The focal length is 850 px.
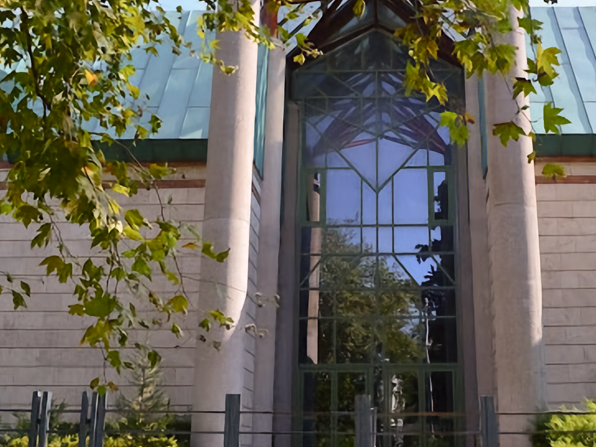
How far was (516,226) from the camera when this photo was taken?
589 inches

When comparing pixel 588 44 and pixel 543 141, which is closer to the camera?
pixel 543 141

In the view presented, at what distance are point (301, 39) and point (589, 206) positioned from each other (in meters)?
10.7

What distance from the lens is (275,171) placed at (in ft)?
59.7

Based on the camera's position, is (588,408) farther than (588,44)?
No

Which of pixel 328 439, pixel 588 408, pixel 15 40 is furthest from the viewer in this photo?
pixel 328 439

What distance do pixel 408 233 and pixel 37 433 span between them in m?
10.9

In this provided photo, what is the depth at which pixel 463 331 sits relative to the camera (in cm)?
1771

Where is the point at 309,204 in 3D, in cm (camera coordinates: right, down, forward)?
(26, -43, 1895)

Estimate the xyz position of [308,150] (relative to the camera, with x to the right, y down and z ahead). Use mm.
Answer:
(236, -1667, 19393)

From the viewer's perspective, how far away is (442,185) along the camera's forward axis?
18.7 meters

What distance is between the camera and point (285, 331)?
59.2ft

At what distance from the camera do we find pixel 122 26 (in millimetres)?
6912

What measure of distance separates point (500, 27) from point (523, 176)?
35.8 feet

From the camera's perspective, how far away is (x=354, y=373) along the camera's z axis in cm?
1770

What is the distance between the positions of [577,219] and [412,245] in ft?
11.6

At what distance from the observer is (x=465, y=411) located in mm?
17065

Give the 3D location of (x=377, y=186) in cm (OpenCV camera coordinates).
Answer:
(177, -81, 1873)

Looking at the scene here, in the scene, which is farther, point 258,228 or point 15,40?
point 258,228

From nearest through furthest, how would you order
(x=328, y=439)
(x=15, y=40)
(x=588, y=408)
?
(x=15, y=40) < (x=588, y=408) < (x=328, y=439)

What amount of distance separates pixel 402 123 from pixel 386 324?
458 cm

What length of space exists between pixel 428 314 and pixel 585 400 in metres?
6.36

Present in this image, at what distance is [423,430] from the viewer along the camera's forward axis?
17059 millimetres
